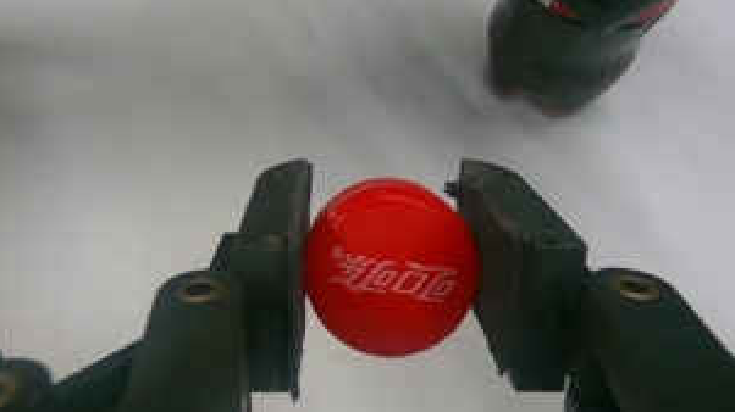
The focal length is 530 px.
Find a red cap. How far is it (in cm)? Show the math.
Location: (389, 249)
Endpoints: (326, 205), (452, 331)
Size in the image = √((452 - 326)² + (331 - 205)²) = 178 px
Physical size ≈ 3.0 cm
Depth = focal length · physical size / size in the image = 530 · 3.0 / 178 = 8.9 cm
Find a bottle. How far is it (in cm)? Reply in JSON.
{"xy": [557, 59], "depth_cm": 20.7}
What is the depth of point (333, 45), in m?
0.280
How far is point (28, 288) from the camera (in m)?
0.237
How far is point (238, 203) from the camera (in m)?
0.247
